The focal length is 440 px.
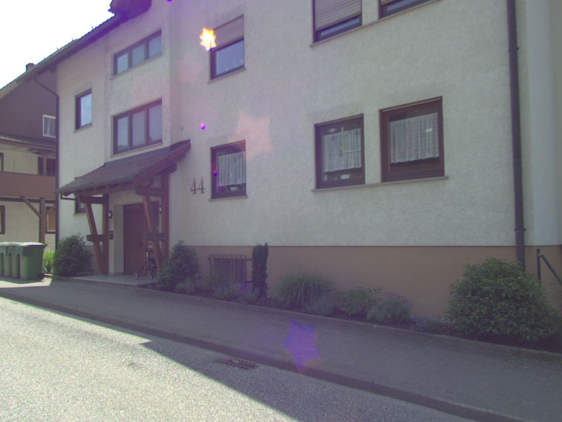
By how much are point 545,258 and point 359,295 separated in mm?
2789

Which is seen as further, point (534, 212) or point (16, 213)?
point (16, 213)

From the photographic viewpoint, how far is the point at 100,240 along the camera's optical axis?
1230 cm

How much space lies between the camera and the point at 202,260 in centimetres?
1051

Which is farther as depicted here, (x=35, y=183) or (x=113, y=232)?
(x=35, y=183)

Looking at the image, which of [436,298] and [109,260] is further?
[109,260]

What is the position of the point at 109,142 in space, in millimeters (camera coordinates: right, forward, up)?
(-5142, 12673, 2009)

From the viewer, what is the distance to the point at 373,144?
8.05 metres

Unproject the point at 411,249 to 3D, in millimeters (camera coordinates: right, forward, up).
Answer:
(2128, 7628, -624)

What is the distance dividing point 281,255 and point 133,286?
148 inches

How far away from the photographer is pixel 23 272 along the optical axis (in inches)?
472

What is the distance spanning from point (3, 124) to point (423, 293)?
2252 cm

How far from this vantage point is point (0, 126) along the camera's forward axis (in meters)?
21.2

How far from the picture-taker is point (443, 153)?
7.41 metres

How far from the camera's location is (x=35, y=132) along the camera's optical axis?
2272cm

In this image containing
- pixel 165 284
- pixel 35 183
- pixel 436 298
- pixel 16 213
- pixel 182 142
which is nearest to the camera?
pixel 436 298

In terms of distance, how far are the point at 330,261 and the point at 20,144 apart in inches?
682

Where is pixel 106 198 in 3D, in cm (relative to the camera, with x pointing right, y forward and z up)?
(-519, 1253, 36)

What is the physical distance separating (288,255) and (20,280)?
8419 mm

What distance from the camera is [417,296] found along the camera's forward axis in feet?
24.6

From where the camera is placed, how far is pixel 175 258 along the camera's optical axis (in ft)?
31.6

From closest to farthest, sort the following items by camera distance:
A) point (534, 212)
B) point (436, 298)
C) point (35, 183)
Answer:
point (534, 212) < point (436, 298) < point (35, 183)

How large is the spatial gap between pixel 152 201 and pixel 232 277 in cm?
301
